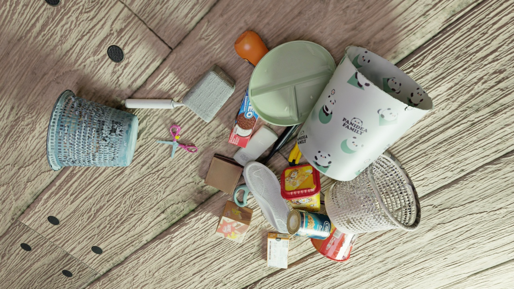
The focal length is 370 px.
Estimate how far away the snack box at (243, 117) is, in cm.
99.5
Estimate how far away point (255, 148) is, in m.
1.066
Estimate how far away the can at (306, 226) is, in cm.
107.2
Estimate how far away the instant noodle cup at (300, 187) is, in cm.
109.2
